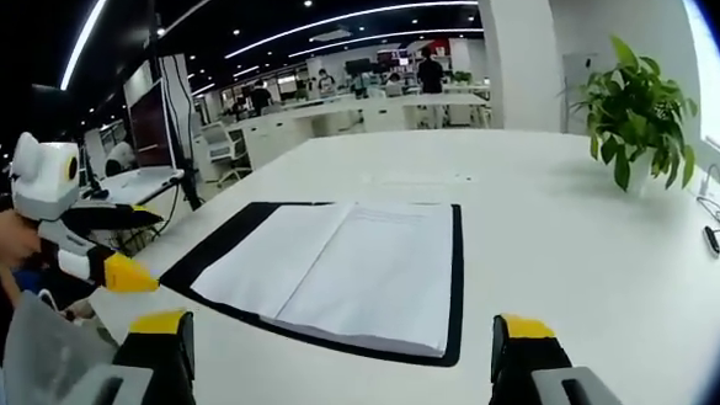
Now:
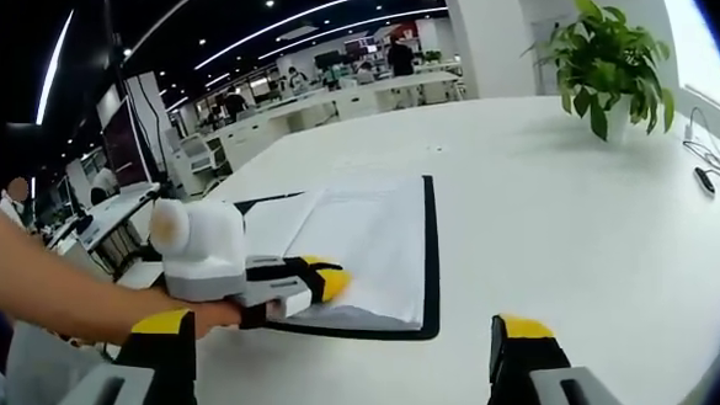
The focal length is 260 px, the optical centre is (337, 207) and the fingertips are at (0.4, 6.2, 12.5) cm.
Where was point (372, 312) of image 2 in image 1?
[397, 336]
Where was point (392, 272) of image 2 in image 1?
[418, 298]
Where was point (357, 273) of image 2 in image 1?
[383, 296]
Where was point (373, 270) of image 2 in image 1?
[400, 294]
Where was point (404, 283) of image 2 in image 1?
[430, 311]
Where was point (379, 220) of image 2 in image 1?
[407, 244]
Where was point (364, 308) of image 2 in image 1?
[389, 331]
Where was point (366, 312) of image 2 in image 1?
[391, 335]
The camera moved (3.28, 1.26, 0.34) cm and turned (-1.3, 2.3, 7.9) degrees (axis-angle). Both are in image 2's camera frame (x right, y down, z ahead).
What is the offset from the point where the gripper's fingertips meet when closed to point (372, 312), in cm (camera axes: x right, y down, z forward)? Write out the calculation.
In image 1: (397, 336)
Lens distortion: too large to triangulate
Estimated depth: about 21.9 cm
Right of the camera: about 3.1 cm
Down from the camera: about 9.4 cm
From the fingertips = (right, down, depth) - fingertips = (3.1, 9.4, 21.9) - (0.4, 6.2, 12.5) = (2.7, 3.2, 9.4) cm
Between the fingers? no
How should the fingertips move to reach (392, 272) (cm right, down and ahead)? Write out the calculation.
In image 1: (418, 298)
Lens distortion: too large to triangulate
Estimated depth: about 25.9 cm
Right of the camera: about 5.6 cm
Down from the camera: about 6.7 cm
From the fingertips = (right, down, depth) - fingertips = (5.6, 6.7, 25.9) - (0.4, 6.2, 12.5) = (5.2, 0.5, 13.4) cm
Between the fingers? no
